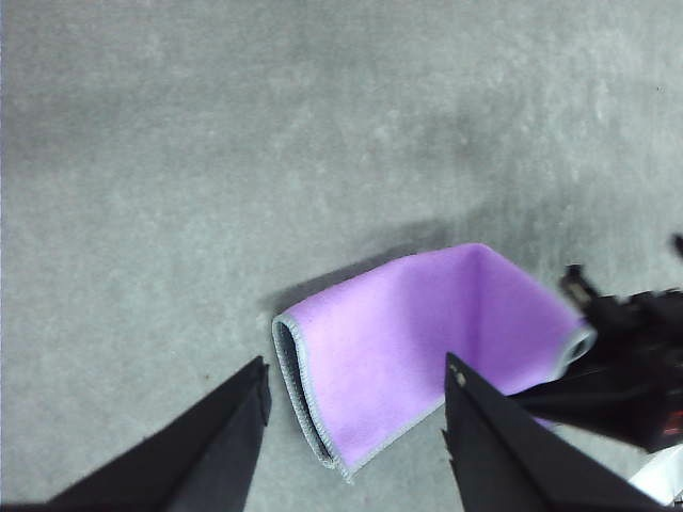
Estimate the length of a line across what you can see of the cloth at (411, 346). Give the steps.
True span: about 16.7 cm
Edge pixels: (294, 404), (540, 284)
Span in the image = sqrt((540 - 294)^2 + (404 - 284)^2) = 274 px
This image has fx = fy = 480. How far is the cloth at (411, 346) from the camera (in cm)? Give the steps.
Depth = focal length * true span / span in the image = 480 * 16.7 / 274 = 29.3 cm
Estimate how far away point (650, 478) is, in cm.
54.3
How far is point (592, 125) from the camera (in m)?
0.452
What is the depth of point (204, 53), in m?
0.265
